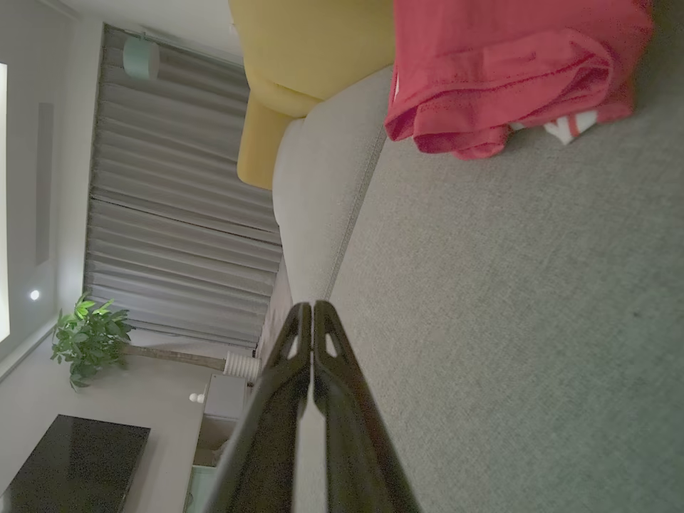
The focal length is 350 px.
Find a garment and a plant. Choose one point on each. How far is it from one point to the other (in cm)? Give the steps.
Garment: at (506, 70), depth ≈ 15.3 cm
Plant: at (86, 338), depth ≈ 308.9 cm
Gap across the image ≈ 213.2 cm
Depth gap = 308.9 − 15.3 = 293.6 cm
Total distance = √(gap across the image² + depth gap²) = √(213.2² + 293.6²) = 362.8 cm
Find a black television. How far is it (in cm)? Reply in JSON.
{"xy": [73, 467], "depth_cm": 230.1}
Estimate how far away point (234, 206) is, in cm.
367.8
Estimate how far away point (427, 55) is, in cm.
19.1
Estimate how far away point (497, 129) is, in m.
0.170
